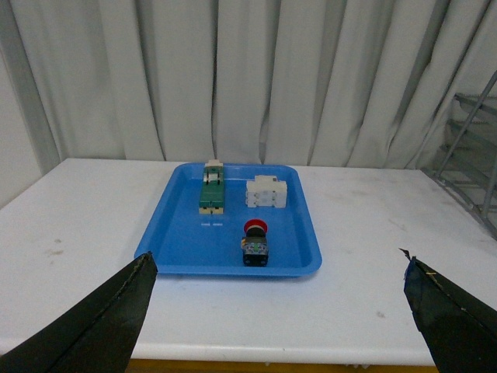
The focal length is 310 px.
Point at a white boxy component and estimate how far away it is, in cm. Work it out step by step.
Location: (265, 191)
Edge pixels: (246, 190), (286, 192)
Apparent span = √((286 - 246)² + (192 - 190)²) = 40 px
Real span ≈ 7.5 cm
Depth = focal length · real span / apparent span = 310 · 7.5 / 40 = 58.1 cm
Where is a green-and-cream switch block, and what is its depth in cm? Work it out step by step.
Location: (211, 193)
Edge pixels: (202, 187), (224, 187)
Apparent span = 224 - 202 = 22 px
Real span ≈ 4.2 cm
Depth = focal length · real span / apparent span = 310 · 4.2 / 22 = 59.2 cm
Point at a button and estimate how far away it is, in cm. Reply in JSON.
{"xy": [256, 242], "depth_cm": 45.6}
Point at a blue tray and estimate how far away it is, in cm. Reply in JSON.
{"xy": [185, 241], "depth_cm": 50.3}
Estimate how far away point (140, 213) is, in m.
0.569
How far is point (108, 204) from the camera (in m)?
0.588
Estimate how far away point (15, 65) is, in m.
0.596
